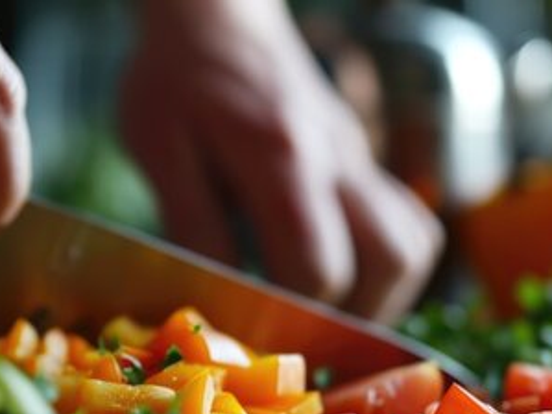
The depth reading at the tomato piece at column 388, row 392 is 645 mm.
